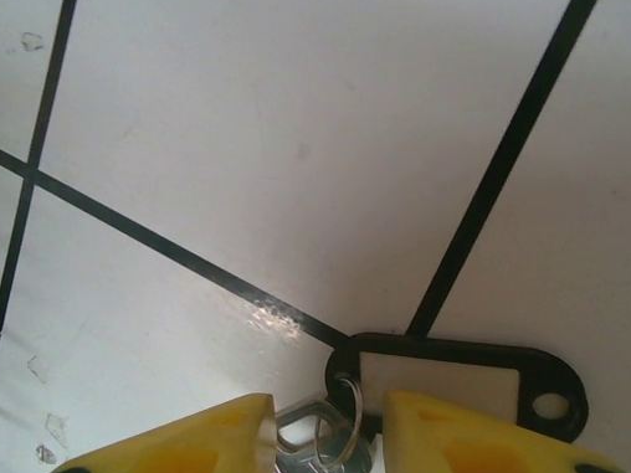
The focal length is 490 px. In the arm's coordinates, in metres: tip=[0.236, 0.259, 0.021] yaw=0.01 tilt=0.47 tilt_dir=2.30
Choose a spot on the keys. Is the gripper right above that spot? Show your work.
Keys: pixel (334, 464)
Where the gripper would land: (343, 395)
Offset right in the image ≈ -0.003 m
Offset up in the image ≈ -0.016 m
Image right, in the arm's axes = (cos(yaw), sin(yaw)) = (cos(0.01), sin(0.01)) = (1.000, 0.010)
Image up, in the arm's axes = (-sin(yaw), cos(yaw)) = (-0.010, 1.000)
Move = offset right · image right + offset up · image up = -0.003 · (1.000, 0.010) + (-0.016) · (-0.010, 1.000) = (-0.003, -0.016) m
Target = tip + move = (0.236, 0.259) + (-0.003, -0.016) = (0.233, 0.243) m
Length of the move = √((-0.003)² + (-0.016)²) = 0.016 m
Lined up (within 0.02 m)? 0.016 < 0.02, so yes
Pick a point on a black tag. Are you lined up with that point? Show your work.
Black tag: pixel (467, 385)
Where the gripper would land: (343, 395)
Offset right in the image ≈ 0.024 m
Offset up in the image ≈ 0.006 m
Image right, in the arm's axes = (cos(yaw), sin(yaw)) = (cos(0.01), sin(0.01)) = (1.000, 0.010)
Image up, in the arm's axes = (-sin(yaw), cos(yaw)) = (-0.010, 1.000)
Move = offset right · image right + offset up · image up = 0.024 · (1.000, 0.010) + 0.006 · (-0.010, 1.000) = (0.024, 0.006) m
Target = tip + move = (0.236, 0.259) + (0.024, 0.006) = (0.260, 0.265) m
Length of the move = √(0.024² + 0.006²) = 0.025 m
Lined up (within 0.02 m)? 0.025 ≥ 0.02, so no
